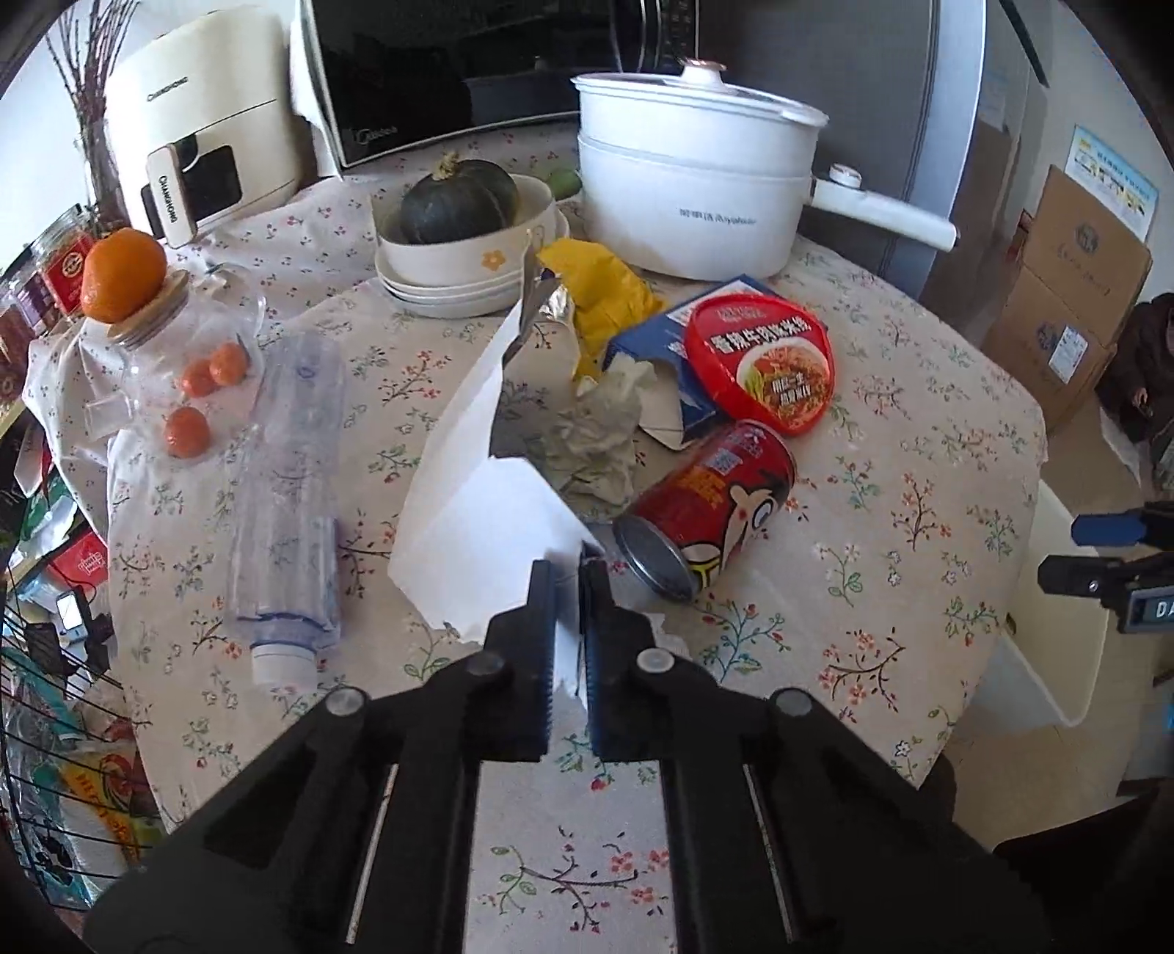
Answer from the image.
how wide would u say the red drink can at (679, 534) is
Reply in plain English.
Approximately 44mm.
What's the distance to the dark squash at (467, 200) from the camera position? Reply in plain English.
I'd estimate 292mm.
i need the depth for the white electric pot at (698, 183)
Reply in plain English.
About 286mm.
